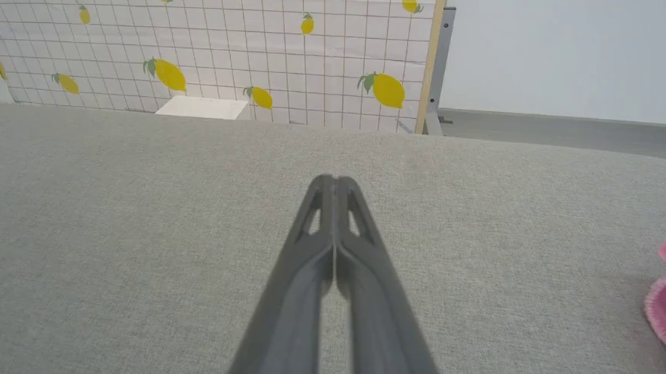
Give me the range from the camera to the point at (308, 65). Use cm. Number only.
85.1
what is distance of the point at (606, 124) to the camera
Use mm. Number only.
1019
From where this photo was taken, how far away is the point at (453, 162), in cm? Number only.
38.3
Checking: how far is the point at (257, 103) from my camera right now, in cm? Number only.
93.5
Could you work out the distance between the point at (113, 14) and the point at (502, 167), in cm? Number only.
91.9
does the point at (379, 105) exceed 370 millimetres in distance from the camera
Yep
